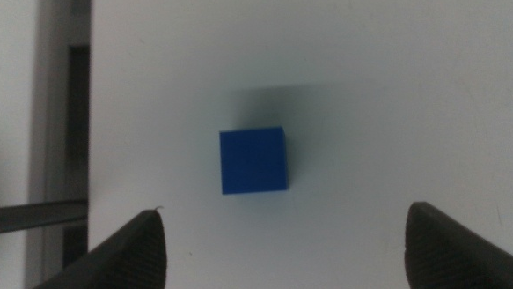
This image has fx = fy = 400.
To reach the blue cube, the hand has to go left.
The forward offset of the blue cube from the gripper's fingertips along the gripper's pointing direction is 17 cm.
